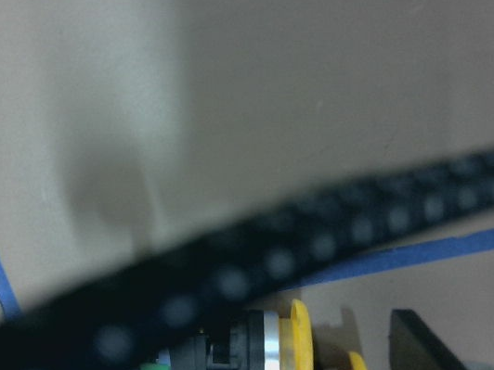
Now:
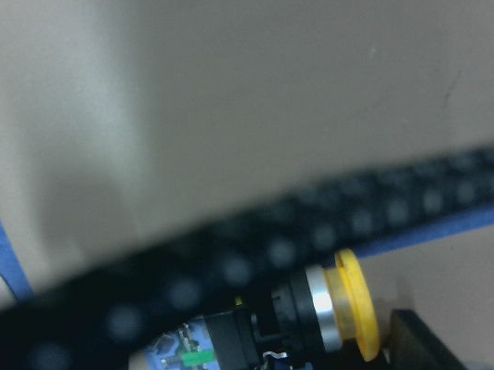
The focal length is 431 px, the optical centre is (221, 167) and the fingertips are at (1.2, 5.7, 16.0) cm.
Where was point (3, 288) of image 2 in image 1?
out of view
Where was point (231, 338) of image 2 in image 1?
[188, 361]
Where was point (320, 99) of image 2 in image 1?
[273, 144]
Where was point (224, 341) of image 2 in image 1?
[181, 362]
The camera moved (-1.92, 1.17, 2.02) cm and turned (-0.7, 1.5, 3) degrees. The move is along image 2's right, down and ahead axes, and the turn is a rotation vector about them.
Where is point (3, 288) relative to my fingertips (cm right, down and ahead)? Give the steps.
Match in image 1: out of view, so can't triangulate
Depth ≈ 16.9 cm
Right of the camera = (x - centre x) * depth / focal length = (3 - 221) * 16.9 / 431 = -8.5 cm
Down from the camera = (y - centre y) * depth / focal length = (288 - 167) * 16.9 / 431 = 4.7 cm
Offset = (right, down, depth) - fingertips = (-8.5, 4.7, 16.9) - (1.2, 5.7, 16.0) = (-9.7, -1.0, 0.9) cm
Would closing now pinch that exact spot? no
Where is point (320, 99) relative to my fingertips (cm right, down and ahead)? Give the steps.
Match in image 1: (273, 144)
Lens distortion: small
With the camera's turn undone = (273, 144) rotated by (0.7, -1.5, -3) degrees = (260, 136)
Parallax in x = 260 - 320 = -60 px
Pixels from centre = 260 - 221 = 39 px
Depth = (focal length * move right - pixels from centre * move ahead) / parallax = (431 * (-1.92) - 39 * 2.02) / (-60) = (-827.52 - 78.78) / (-60) = -906.3 / (-60) = 15.1 cm
Right of the camera = (x - centre x) * depth / focal length = (320 - 221) * 15.1 / 431 = 3.5 cm
Down from the camera = (y - centre y) * depth / focal length = (99 - 167) * 15.1 / 431 = -2.4 cm
Offset = (right, down, depth) - fingertips = (3.5, -2.4, 15.1) - (1.2, 5.7, 16.0) = (2.3, -8.1, -0.9) cm
Would closing now pinch that exact spot? no
